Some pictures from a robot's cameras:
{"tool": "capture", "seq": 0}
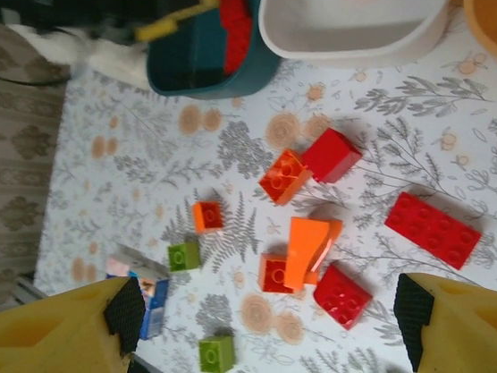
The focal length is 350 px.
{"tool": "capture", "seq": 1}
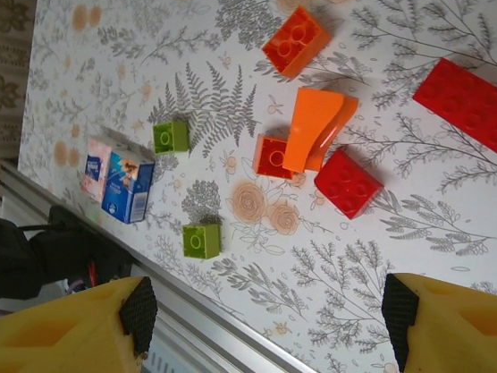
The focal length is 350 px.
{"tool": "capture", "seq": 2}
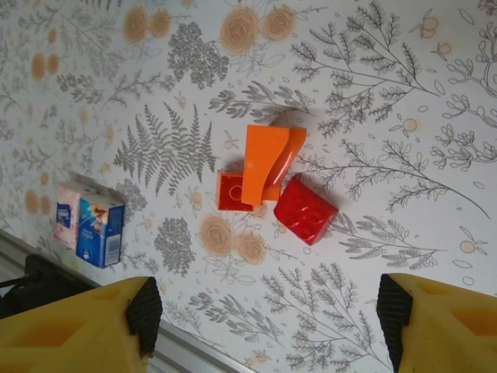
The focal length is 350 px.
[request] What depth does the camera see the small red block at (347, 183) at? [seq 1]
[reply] Somewhere near 25.7 cm.
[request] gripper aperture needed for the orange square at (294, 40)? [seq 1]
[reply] The orange square at (294, 40): about 4.8 cm.
